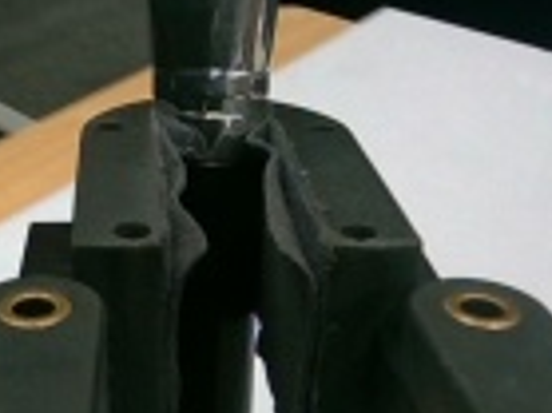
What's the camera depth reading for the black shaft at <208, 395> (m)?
0.102 m.
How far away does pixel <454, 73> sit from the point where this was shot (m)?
0.607 m.
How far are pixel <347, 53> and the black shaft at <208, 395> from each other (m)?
0.549 m.
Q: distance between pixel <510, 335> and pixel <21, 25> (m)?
2.386 m.
